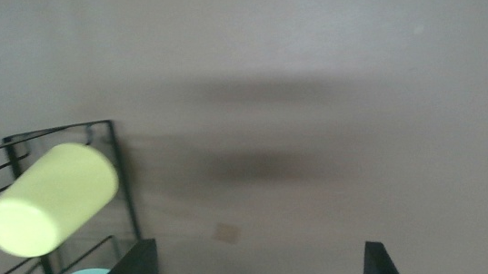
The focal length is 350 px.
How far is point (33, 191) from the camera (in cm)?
26.6
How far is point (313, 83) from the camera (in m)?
0.396
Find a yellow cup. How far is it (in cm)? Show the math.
Location: (50, 200)
Opposite edges: (24, 172), (76, 230)
Apparent span = sqrt((76 - 24)^2 + (230 - 172)^2) = 78 px
Physical span: about 6.3 cm
Distance from the camera = focal length * physical span / apparent span = 350 * 6.3 / 78 = 28.3 cm
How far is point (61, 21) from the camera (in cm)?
39.2
